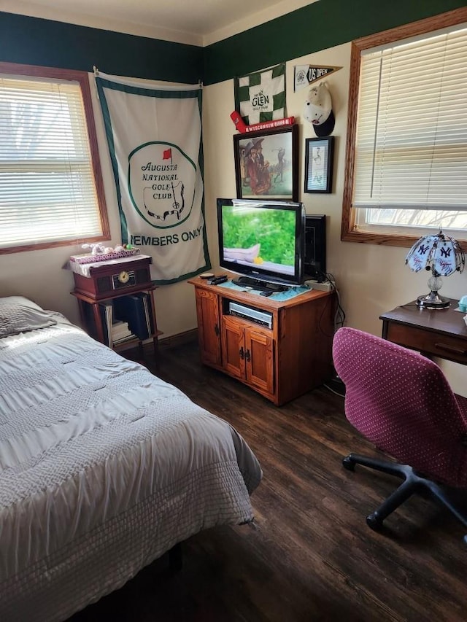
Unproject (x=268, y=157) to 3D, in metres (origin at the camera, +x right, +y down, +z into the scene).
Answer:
(0.27, -1.16, 2.98)

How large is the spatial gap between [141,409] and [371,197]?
1.90 metres

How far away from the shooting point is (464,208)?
210 centimetres

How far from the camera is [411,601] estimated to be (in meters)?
1.45

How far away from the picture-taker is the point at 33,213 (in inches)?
111

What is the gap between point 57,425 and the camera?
4.69 feet

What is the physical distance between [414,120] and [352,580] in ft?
7.47

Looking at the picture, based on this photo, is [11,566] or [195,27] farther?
[195,27]

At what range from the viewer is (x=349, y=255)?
106 inches

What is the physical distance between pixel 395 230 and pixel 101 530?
220 cm

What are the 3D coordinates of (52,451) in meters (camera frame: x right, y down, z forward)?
(-0.59, 0.46, 1.29)

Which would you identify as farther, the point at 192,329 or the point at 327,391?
the point at 192,329

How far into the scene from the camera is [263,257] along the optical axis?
283 cm

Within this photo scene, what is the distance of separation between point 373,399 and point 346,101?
1.87 metres

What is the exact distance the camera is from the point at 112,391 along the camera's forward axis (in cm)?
165

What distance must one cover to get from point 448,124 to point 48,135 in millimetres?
2546

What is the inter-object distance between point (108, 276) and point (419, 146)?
84.7 inches

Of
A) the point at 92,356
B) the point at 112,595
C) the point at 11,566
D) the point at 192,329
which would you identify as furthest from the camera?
the point at 192,329

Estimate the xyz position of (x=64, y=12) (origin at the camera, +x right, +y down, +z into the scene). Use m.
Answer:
(-1.14, -2.01, 2.67)

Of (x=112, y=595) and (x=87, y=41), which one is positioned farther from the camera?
(x=87, y=41)

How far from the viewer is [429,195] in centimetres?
222

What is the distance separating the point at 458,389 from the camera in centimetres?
235

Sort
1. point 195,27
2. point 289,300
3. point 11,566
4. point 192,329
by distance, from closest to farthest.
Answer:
point 11,566 < point 289,300 < point 195,27 < point 192,329
